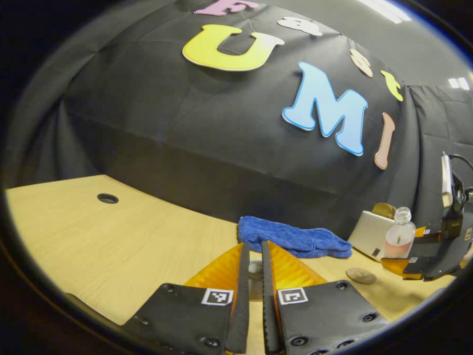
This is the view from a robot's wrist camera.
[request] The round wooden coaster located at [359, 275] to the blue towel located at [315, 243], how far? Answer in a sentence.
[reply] A straight line from the round wooden coaster located at [359, 275] to the blue towel located at [315, 243] would be 0.167 meters long.
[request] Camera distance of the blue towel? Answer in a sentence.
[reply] Measured from the camera, the blue towel is 0.392 meters away.
